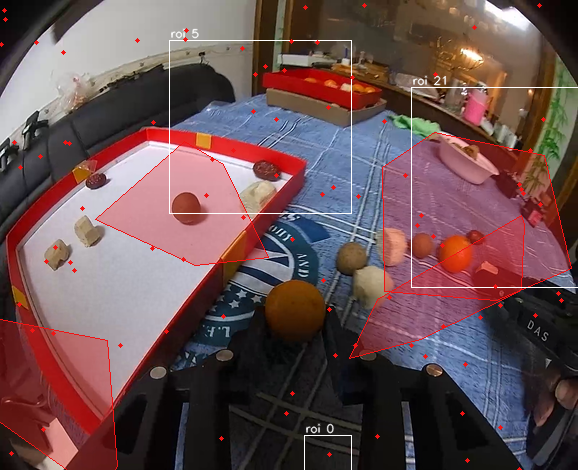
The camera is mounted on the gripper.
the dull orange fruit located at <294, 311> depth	10.5 cm
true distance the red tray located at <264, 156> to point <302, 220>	9.0 cm
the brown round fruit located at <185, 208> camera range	15.0 cm
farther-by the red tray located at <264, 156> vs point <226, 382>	15.2 cm
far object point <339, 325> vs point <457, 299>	Point <457, 299>
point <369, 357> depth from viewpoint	7.4 cm
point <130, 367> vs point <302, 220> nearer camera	Point <130, 367>
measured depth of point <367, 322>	13.6 cm
